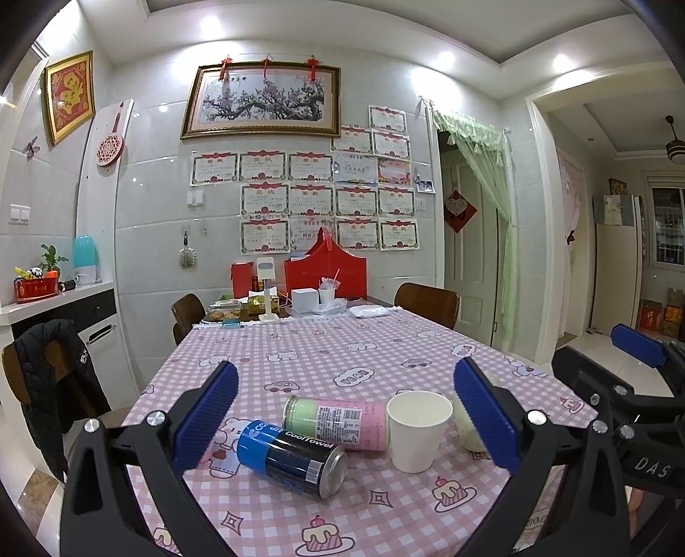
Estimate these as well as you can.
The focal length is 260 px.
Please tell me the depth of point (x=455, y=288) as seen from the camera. Around 248 cm.
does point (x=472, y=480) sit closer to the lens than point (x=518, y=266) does Yes.
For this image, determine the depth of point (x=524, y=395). Somewhere near 37 cm.
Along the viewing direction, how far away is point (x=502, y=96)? Close to 172 cm.
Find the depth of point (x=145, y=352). It's 122 cm away.
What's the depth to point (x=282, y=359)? Approximately 61 cm.
